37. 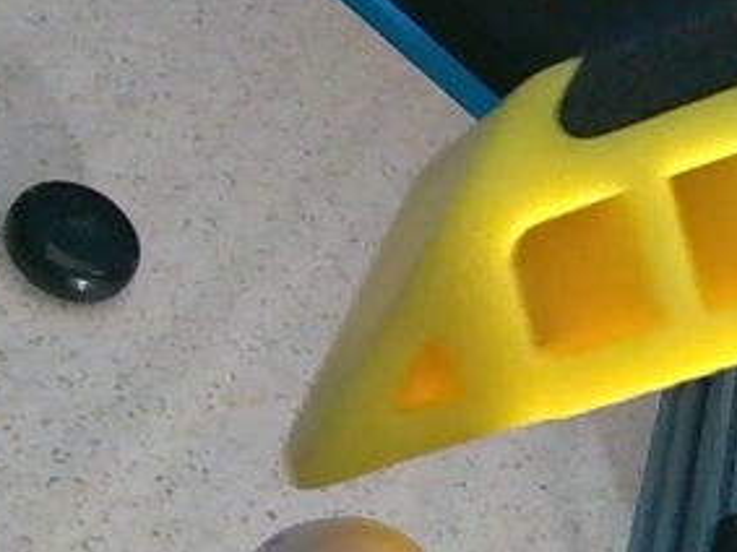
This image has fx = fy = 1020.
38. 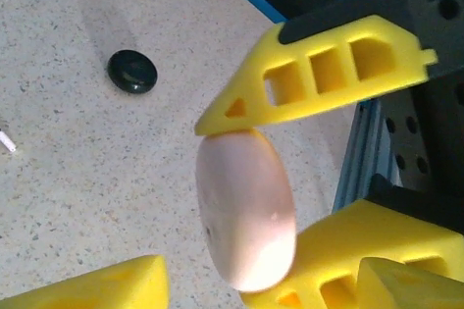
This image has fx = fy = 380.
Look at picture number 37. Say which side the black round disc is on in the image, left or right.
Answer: left
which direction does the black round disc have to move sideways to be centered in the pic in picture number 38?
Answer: right
